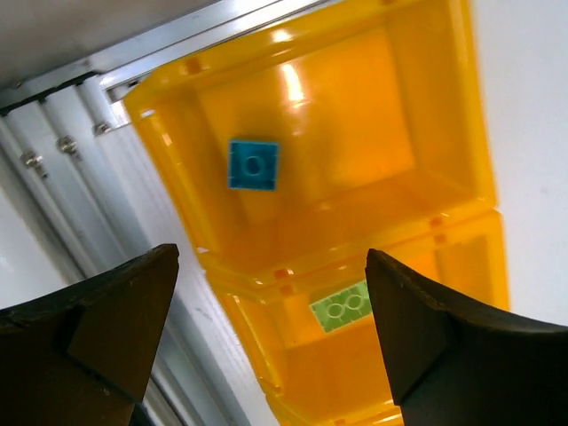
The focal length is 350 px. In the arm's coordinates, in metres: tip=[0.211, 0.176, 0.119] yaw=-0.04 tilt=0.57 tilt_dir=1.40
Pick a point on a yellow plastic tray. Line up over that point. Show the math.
Yellow plastic tray: at (361, 86)
Going straight down, the gripper lands at: (264, 193)
Gap right in the image ≈ 0.065 m
Gap up in the image ≈ 0.073 m
Image right, in the arm's axes = (cos(yaw), sin(yaw)) = (cos(-0.04), sin(-0.04)) = (0.999, -0.040)
Image up, in the arm's axes = (-sin(yaw), cos(yaw)) = (0.040, 0.999)
Move = gap right × image right + gap up × image up = 0.065 × (0.999, -0.040) + 0.073 × (0.040, 0.999) = (0.068, 0.070) m
Target = tip + move = (0.211, 0.176) + (0.068, 0.070) = (0.279, 0.246) m
Distance to move = √(0.068² + 0.070²) = 0.098 m
Already lined up (within 0.02 m)? 0.098 ≥ 0.02, so no
